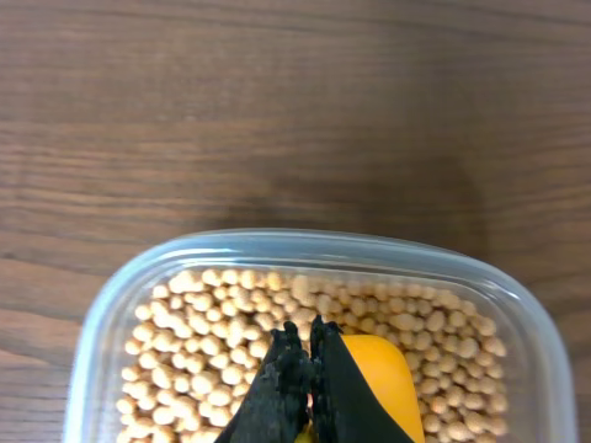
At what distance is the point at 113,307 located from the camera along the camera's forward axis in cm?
13.4

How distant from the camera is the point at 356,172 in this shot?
215 millimetres

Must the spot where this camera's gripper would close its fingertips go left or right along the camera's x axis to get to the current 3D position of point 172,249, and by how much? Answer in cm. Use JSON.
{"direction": "left", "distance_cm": 4.1}

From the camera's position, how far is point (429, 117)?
221 millimetres

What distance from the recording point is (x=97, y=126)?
219 mm

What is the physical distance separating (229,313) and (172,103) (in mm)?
132

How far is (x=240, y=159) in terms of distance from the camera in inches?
8.51

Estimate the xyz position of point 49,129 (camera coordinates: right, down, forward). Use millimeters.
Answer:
(-136, -51, 219)

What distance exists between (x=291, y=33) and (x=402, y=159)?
97 millimetres

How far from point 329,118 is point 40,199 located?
16.2 centimetres

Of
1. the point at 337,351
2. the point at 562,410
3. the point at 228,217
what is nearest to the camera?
the point at 337,351

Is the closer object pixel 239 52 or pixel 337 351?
pixel 337 351

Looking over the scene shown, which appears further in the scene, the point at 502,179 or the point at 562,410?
the point at 502,179

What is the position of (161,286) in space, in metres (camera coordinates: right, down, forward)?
(-0.047, 0.023, 0.142)

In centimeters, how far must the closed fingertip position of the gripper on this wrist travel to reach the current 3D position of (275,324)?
5.5

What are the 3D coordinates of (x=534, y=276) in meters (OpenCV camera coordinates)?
(0.124, 0.028, 0.205)

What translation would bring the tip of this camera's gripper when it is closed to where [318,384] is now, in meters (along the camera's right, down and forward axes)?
(0.005, -0.003, -0.019)

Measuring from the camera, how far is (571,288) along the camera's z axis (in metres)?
0.20

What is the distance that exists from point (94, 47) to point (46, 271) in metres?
0.13

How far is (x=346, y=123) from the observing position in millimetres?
220

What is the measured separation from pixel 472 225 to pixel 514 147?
51mm

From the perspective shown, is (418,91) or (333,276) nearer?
(333,276)

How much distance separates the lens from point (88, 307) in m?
0.20

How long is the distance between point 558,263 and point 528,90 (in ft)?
0.32

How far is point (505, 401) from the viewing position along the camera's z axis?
0.14 m

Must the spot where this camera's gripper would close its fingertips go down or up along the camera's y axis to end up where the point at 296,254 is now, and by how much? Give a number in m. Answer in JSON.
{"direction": "up", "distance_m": 0.023}

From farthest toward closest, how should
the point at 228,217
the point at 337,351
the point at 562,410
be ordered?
the point at 228,217 > the point at 562,410 > the point at 337,351
